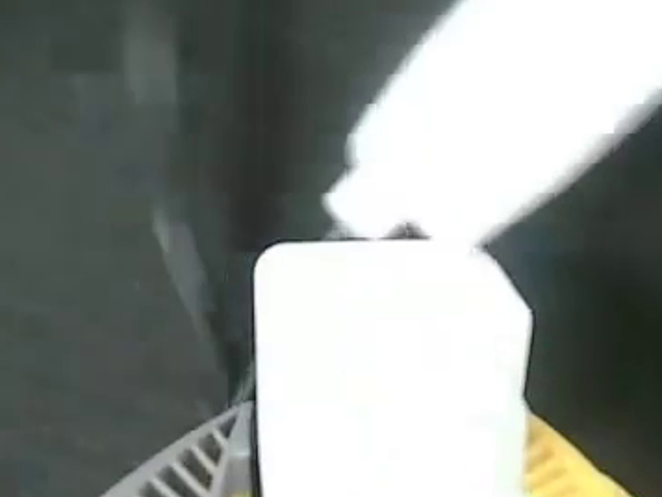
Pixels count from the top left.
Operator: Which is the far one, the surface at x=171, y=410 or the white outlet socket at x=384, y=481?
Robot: surface at x=171, y=410
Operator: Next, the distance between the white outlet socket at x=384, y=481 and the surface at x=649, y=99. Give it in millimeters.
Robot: 63
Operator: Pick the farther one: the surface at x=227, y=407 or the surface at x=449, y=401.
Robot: surface at x=227, y=407
